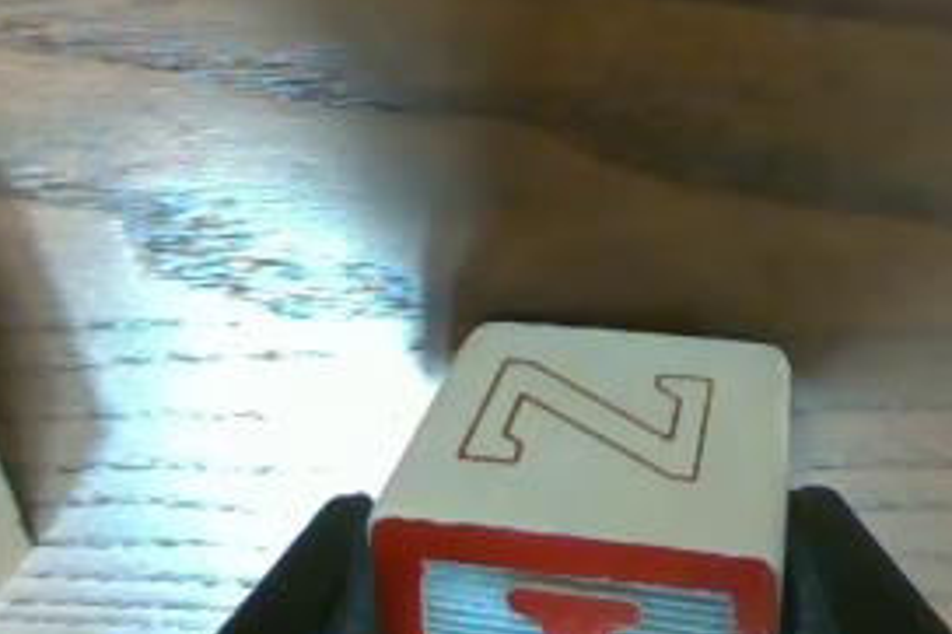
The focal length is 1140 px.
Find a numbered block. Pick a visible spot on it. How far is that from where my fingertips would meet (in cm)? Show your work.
Where the fingertips would meet: pixel (558, 581), depth ≈ 9.5 cm
Numbered block: pixel (582, 513), depth ≈ 8.3 cm
Ahead = object depth − fingertip depth = 8.3 − 9.5 = -1.2 cm
Right of the fingertips ≈ 0.2 cm
Down from the fingertips ≈ -0.9 cm
Total distance = √(ahead² + right² + down²) = √((-1.2)² + 0.2² + (-0.9)²) = 1.5 cm
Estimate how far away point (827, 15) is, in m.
0.099
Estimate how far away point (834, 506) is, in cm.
8.8
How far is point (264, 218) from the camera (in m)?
0.107
